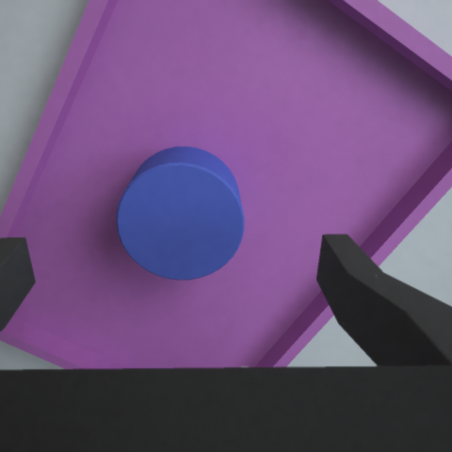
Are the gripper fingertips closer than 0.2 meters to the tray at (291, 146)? Yes
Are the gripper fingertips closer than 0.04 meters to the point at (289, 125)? No
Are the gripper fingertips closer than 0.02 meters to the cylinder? No
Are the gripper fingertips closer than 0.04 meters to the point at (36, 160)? No
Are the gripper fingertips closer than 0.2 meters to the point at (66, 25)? Yes
